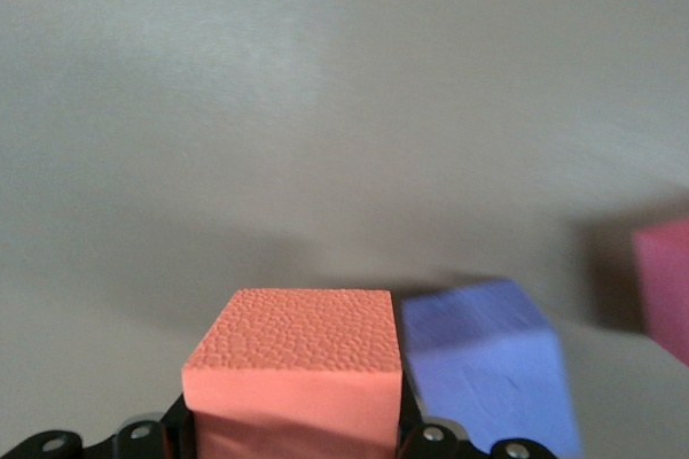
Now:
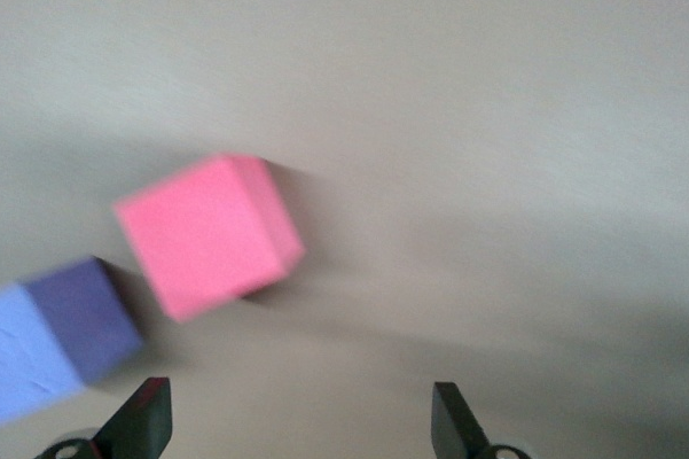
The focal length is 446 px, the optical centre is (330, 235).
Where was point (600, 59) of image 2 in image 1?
out of view
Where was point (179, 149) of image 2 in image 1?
[670, 181]
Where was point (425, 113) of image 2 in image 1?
out of view
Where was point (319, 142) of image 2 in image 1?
out of view
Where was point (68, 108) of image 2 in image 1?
[543, 106]
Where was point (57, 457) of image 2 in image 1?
on the gripper
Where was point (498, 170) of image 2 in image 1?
out of view
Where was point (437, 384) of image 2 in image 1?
on the gripper
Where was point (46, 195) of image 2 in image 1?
[479, 203]
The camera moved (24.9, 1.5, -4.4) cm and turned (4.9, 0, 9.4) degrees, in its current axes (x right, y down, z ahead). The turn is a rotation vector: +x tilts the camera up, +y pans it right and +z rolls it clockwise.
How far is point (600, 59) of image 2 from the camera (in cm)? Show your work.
Match in image 1: out of view, so can't triangulate
Depth by eye ≈ 23.4 cm
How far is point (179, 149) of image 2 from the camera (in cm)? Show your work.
Match in image 1: (670, 181)
Lens distortion: small
Without the rotation = (670, 181) rotated by (-4.9, 0, -9.4) degrees = (656, 165)
Parallax in x = 656 − 179 = 477 px
Pixels from centre = 656 − 330 = 326 px
Depth = (focal length × move right − pixels from centre × move ahead) / parallax = (446 × 24.9 − 326 × (-4.4)) / 477 = (11105.4 − (-1434.4)) / 477 = 12539.8 / 477 = 26.3 cm
